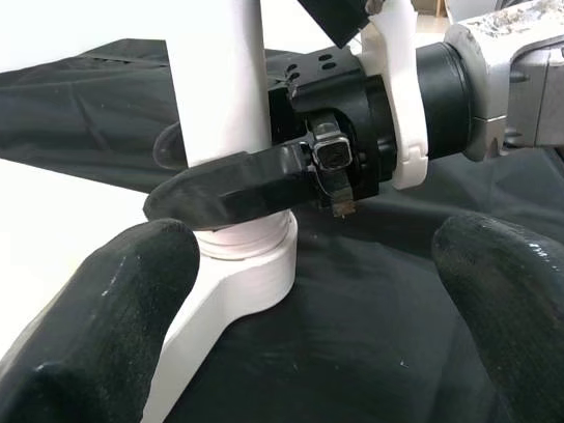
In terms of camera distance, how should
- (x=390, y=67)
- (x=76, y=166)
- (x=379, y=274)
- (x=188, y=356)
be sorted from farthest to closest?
1. (x=76, y=166)
2. (x=379, y=274)
3. (x=188, y=356)
4. (x=390, y=67)

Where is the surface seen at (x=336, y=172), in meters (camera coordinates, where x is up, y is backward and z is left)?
(0.014, -0.148, -0.019)

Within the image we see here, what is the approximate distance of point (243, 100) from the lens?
15.6cm

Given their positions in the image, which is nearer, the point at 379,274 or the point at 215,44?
the point at 215,44

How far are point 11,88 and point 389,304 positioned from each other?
43.2 centimetres

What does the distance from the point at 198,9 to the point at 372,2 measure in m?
0.059

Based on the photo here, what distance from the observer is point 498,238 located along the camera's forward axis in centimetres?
8.0

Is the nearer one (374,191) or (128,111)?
(374,191)

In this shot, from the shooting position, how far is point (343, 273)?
9.39 inches

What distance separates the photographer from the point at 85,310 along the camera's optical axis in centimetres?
6.1

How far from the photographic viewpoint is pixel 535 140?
6.11 inches

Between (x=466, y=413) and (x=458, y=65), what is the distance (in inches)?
5.37

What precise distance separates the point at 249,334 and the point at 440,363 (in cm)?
9.0

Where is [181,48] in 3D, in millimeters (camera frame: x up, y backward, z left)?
(59, -151, 36)

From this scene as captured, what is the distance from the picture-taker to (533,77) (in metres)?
0.143

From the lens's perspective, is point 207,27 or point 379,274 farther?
point 379,274

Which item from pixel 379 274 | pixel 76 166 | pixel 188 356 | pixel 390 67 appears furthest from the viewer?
pixel 76 166

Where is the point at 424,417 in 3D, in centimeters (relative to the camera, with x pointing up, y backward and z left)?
(-8.4, -16.9, -5.8)

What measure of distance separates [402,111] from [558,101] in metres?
0.055

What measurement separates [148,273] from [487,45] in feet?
0.435

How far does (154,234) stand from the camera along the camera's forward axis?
0.086 m

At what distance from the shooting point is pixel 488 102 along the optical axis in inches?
5.69

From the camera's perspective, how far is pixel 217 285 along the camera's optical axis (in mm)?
195
